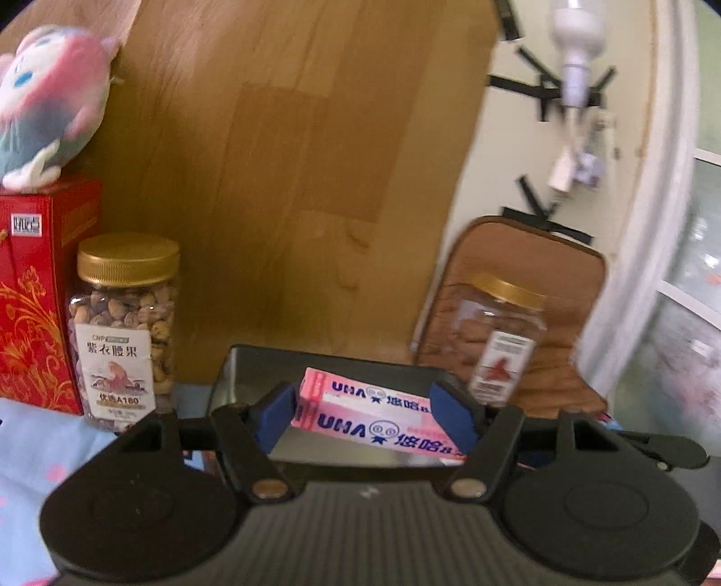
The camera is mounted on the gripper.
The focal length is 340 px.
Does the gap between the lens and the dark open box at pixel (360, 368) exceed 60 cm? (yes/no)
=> no
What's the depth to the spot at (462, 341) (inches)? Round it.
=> 15 in
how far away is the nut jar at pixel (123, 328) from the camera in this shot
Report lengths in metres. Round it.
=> 0.19 m
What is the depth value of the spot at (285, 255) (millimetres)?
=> 347 mm
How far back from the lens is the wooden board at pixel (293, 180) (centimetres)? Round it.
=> 31 cm
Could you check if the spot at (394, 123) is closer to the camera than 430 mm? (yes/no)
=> yes
